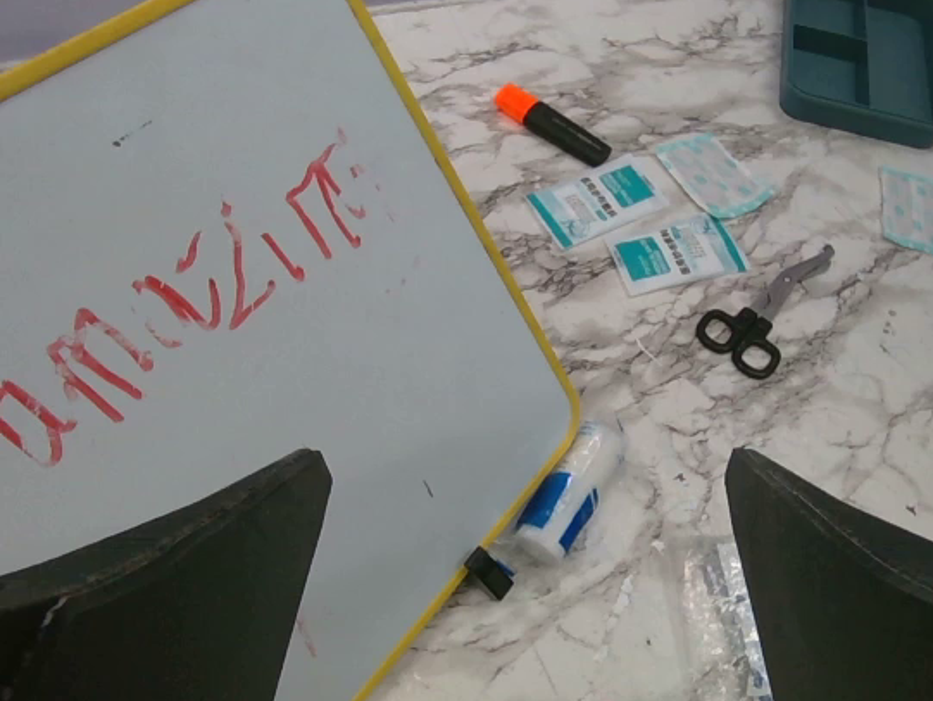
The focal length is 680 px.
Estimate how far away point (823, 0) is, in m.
0.697
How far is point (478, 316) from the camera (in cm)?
33.8
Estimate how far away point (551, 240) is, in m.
0.504
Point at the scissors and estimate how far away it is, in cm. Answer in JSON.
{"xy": [745, 328], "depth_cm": 48.0}
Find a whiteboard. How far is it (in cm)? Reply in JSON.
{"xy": [254, 271], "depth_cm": 25.9}
